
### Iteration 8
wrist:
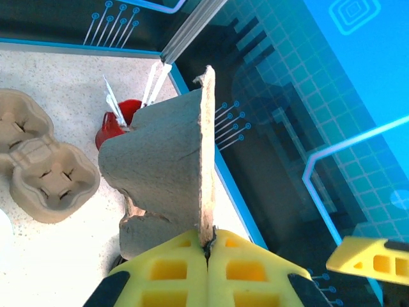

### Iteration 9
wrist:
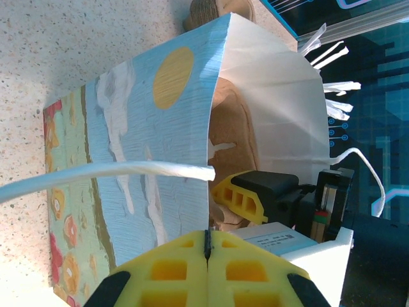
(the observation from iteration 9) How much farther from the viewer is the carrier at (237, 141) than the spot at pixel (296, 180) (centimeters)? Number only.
3.4

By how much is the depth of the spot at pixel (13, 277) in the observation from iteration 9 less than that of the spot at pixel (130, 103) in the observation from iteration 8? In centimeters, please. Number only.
23.7

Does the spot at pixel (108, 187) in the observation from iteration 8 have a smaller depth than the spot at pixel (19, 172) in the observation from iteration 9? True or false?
False

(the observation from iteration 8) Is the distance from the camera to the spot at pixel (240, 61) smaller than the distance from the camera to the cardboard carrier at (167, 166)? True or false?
False

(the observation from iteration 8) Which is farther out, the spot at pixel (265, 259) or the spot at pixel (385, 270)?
spot at pixel (385, 270)

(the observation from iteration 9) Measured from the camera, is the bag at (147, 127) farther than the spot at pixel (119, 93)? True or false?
False

